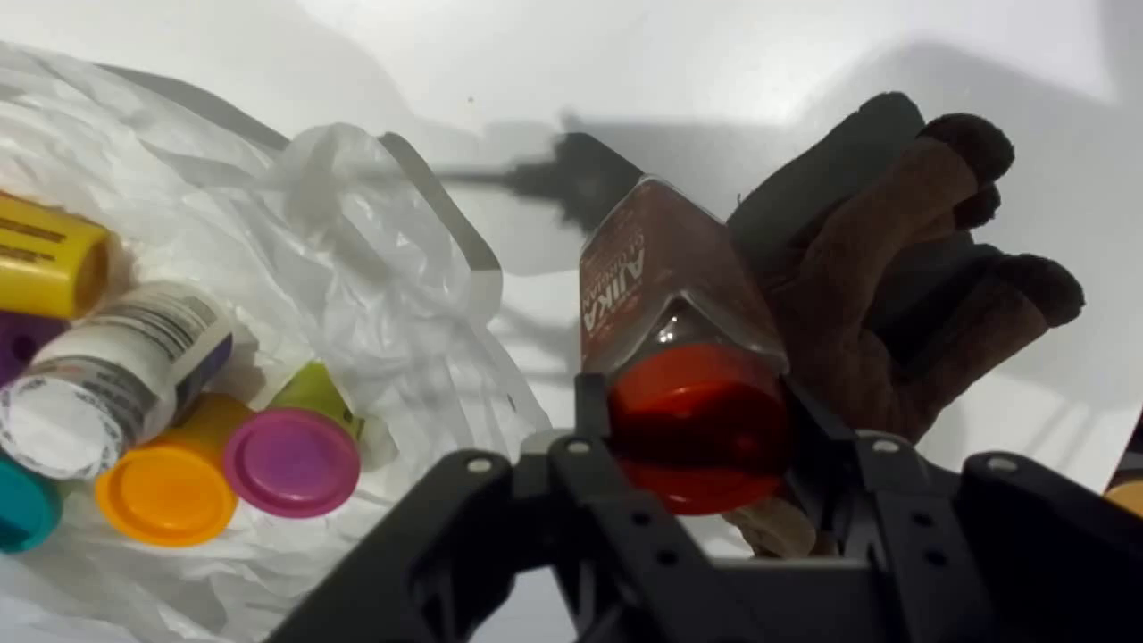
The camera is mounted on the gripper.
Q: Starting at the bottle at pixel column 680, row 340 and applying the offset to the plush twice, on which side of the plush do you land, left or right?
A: right
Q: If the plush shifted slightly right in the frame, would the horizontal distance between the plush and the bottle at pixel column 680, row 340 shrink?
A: no
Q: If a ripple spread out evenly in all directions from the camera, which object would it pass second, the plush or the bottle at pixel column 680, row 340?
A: the plush
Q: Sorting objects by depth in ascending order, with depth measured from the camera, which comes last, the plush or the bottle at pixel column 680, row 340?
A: the plush
